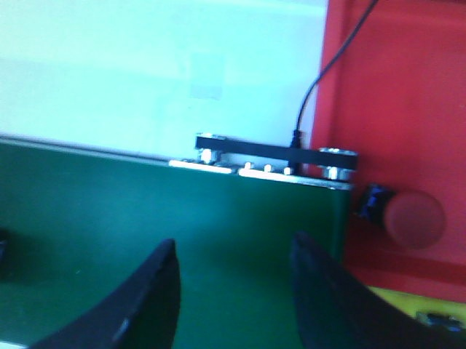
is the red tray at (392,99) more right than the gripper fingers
Yes
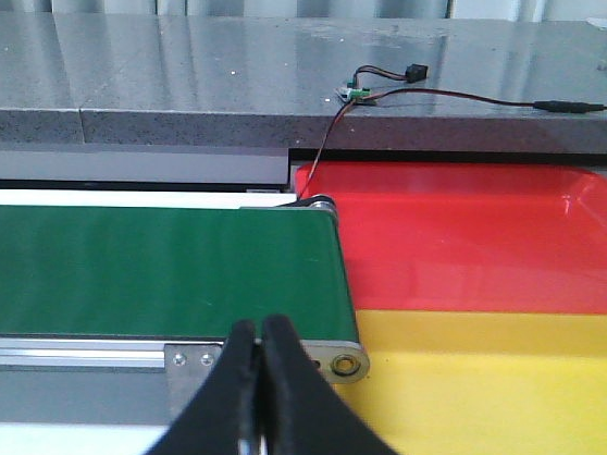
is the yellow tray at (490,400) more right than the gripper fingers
Yes
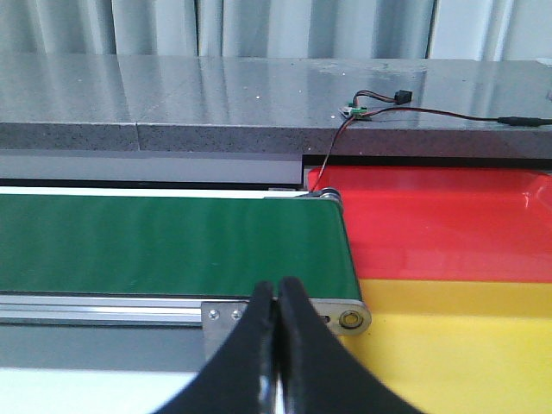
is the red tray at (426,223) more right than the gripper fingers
Yes
